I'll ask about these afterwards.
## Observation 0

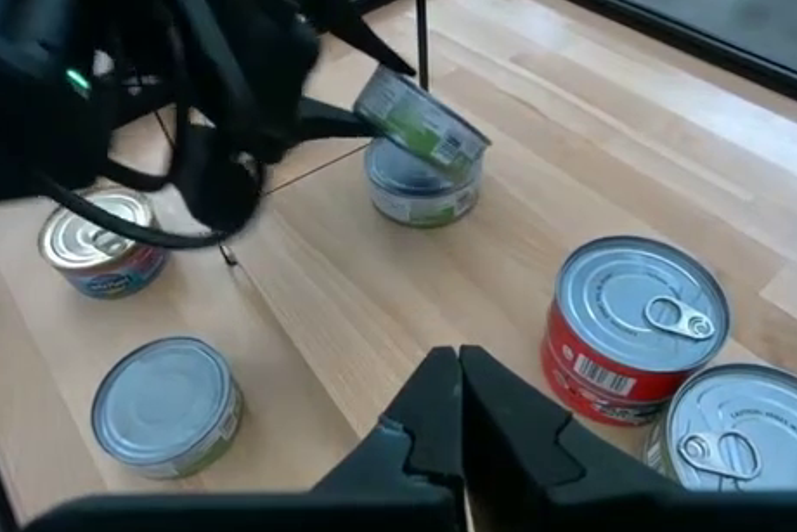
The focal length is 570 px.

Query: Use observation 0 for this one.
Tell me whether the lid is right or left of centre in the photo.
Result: Right
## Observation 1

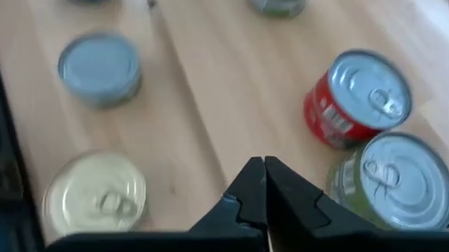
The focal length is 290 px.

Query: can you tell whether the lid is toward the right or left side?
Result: Right
